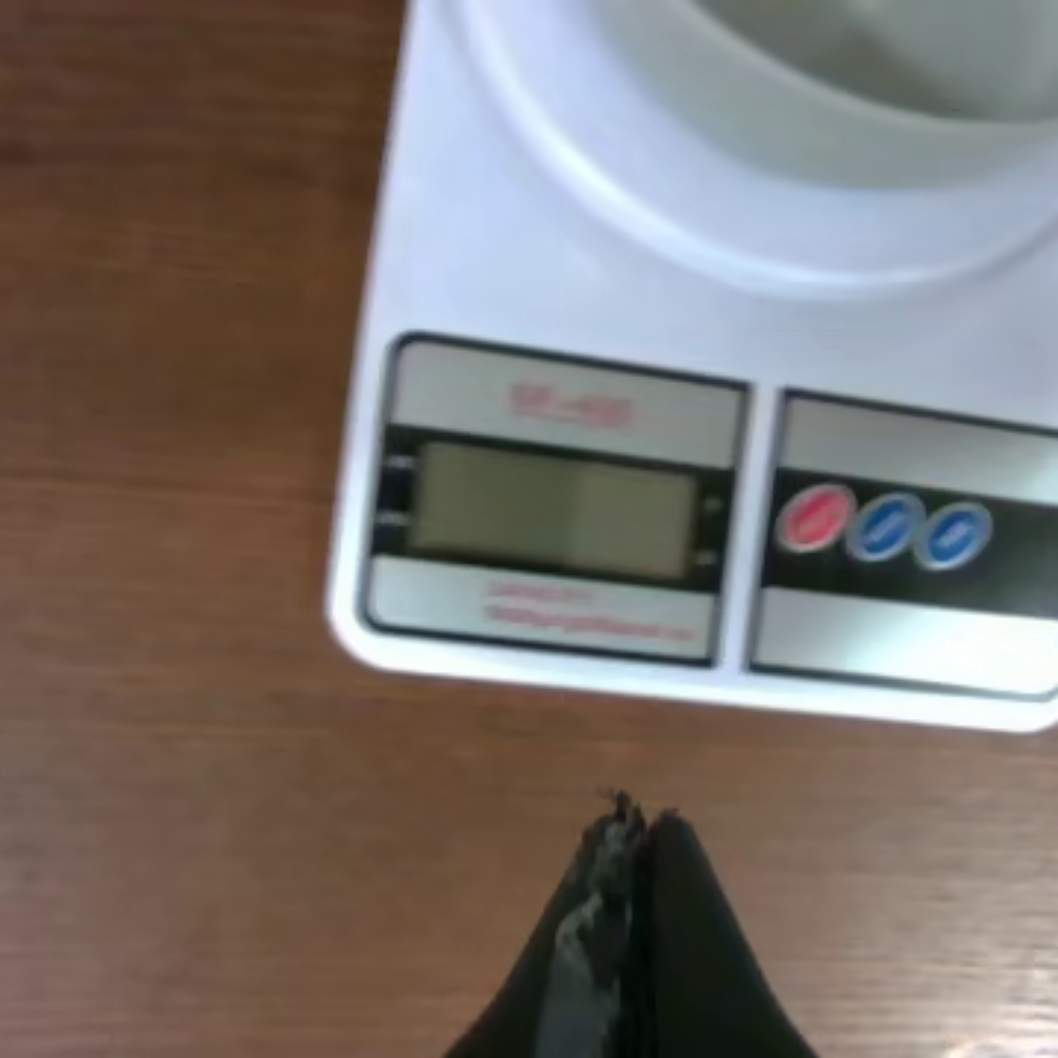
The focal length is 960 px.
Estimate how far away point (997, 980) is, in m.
0.205
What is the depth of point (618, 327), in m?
0.181
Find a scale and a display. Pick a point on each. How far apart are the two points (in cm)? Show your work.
Scale: pixel (733, 430), depth ≈ 18.6 cm
Display: pixel (583, 515), depth ≈ 18.2 cm
Difference across the image ≈ 3.3 cm
Depth difference = 18.6 - 18.2 = 0.4 cm
Total distance = √(difference across the image² + depth difference²) = √(3.3² + 0.4²) = 3.3 cm
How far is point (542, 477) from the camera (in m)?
0.180
